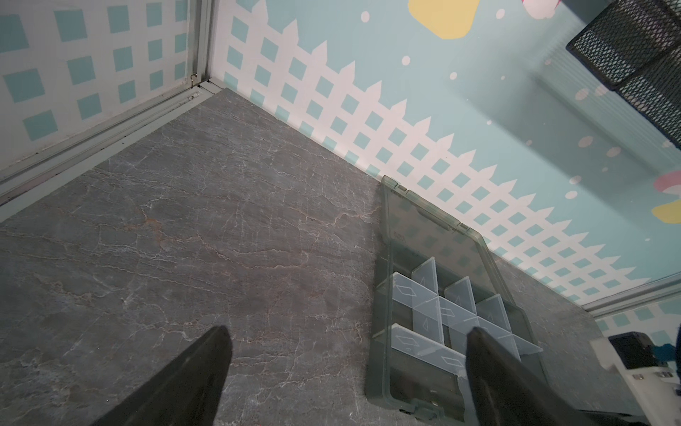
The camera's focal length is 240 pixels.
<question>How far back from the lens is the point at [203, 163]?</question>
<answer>Somewhere near 0.344 m.</answer>
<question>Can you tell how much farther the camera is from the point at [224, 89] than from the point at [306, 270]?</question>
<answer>Roughly 0.139 m farther from the camera.</answer>
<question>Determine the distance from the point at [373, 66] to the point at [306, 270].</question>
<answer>approx 0.364 m</answer>
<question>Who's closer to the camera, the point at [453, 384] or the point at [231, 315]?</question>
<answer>The point at [231, 315] is the nearer one.</answer>
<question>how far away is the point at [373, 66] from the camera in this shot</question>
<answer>I'd say 0.445 m.</answer>
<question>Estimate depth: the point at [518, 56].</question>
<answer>The point at [518, 56] sits about 0.401 m away.</answer>
